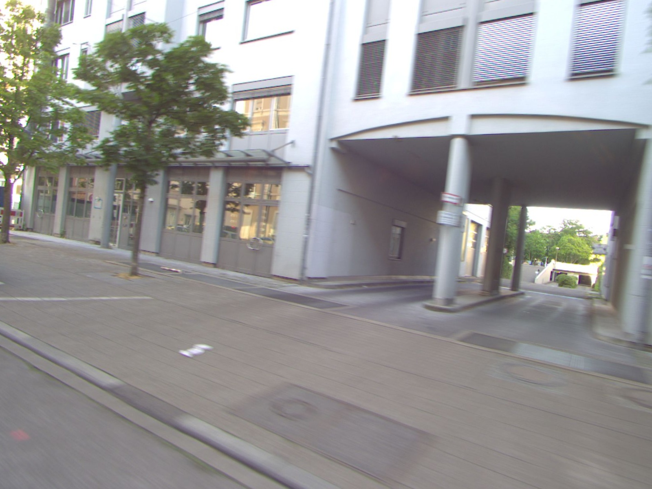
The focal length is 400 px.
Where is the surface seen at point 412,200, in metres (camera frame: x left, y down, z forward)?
(-3.87, -1.89, 17.74)

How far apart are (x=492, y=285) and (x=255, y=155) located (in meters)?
9.45

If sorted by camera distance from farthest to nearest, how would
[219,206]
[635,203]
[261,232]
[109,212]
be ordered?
[109,212]
[219,206]
[261,232]
[635,203]

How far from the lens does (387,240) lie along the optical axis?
16.1 metres

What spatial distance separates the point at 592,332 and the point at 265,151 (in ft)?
34.5

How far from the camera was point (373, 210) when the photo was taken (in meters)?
15.0

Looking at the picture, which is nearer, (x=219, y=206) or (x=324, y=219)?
(x=324, y=219)

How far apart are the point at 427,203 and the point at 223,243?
33.0 feet

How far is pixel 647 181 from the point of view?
761 cm

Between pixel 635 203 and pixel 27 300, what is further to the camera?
pixel 635 203

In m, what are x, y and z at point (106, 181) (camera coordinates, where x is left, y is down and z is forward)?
(9.69, -2.68, 18.55)

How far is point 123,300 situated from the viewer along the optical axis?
24.7ft

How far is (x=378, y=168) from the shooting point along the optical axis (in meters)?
14.9

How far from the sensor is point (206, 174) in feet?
49.3

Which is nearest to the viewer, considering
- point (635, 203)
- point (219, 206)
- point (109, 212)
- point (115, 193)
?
point (635, 203)

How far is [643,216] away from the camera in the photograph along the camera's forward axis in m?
7.61

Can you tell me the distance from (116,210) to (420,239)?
44.7ft

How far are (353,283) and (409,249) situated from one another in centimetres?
581

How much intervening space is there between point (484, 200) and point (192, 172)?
13473 millimetres

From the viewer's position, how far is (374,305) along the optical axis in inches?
382

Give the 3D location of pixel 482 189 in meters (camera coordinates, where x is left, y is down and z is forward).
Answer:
(-6.66, -2.23, 16.78)

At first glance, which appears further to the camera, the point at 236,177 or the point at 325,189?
the point at 236,177

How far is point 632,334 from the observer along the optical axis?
7.59 meters
